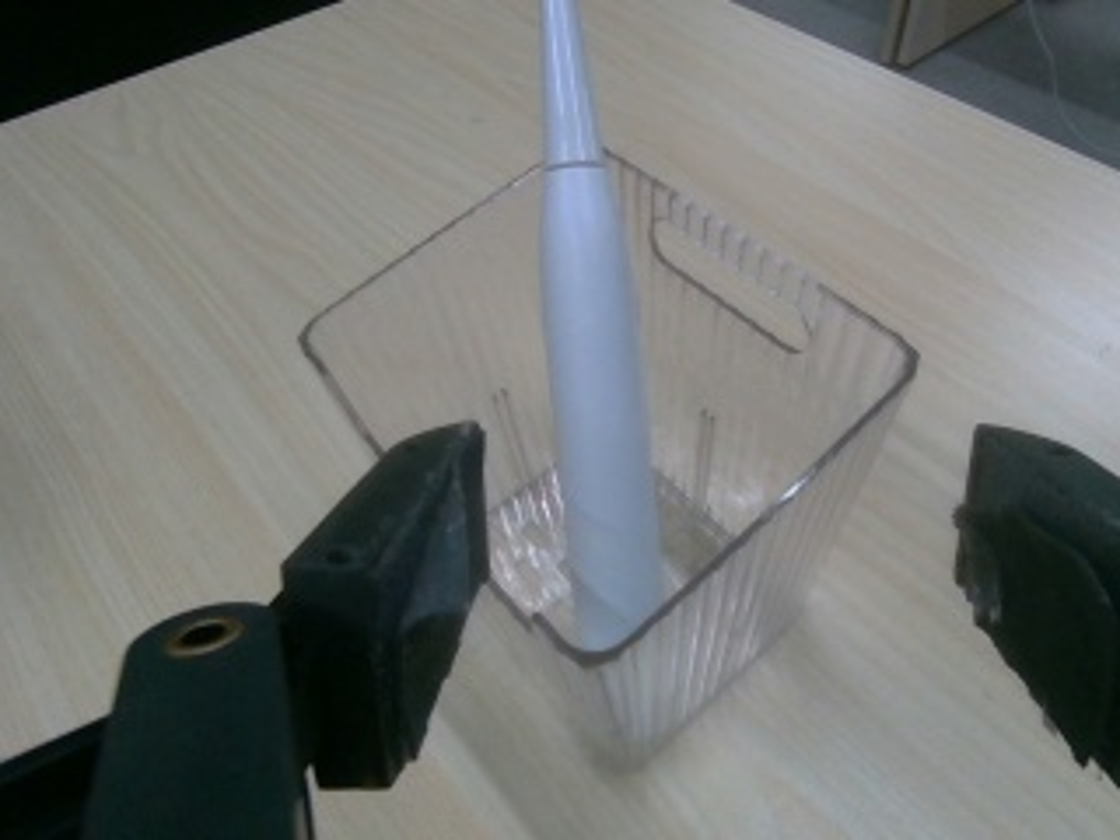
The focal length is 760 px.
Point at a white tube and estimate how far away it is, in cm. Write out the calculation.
Position in the image: (589, 306)
Edges: (548, 327), (635, 319)
Span in the image = √((635 - 548)² + (327 - 319)²) = 87 px
True span ≈ 2.1 cm
Depth = focal length × true span / span in the image = 760 × 2.1 / 87 = 18.3 cm
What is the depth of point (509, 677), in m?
0.232
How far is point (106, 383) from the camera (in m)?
0.306
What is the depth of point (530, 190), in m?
0.196
